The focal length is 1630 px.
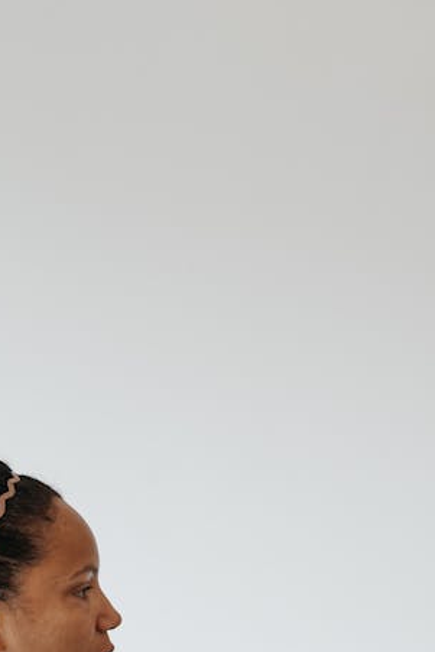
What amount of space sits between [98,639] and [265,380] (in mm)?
1428

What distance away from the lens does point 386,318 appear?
10.0ft

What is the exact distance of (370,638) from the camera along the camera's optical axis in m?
2.99

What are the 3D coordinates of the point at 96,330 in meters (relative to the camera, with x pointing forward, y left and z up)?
(3.16, 0.23, -0.01)

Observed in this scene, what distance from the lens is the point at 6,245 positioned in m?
3.22

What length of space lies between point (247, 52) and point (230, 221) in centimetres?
32

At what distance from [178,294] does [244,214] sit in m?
0.20

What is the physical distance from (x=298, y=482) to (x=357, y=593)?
0.24 m

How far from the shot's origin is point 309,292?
3096 millimetres

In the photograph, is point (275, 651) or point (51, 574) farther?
point (275, 651)

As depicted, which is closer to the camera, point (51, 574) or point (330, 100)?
point (51, 574)

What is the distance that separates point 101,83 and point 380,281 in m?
0.67

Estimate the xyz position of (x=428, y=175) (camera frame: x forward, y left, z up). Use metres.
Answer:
(3.09, -0.40, 0.28)

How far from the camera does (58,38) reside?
324 centimetres

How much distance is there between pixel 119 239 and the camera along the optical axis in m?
3.18

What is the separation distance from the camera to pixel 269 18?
125 inches

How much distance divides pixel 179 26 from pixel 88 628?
1.76 m

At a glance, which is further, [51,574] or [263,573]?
[263,573]

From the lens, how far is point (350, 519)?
9.93 feet

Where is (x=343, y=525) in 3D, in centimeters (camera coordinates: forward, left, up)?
(303, -23, -37)

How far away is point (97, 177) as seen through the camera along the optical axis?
10.5 ft
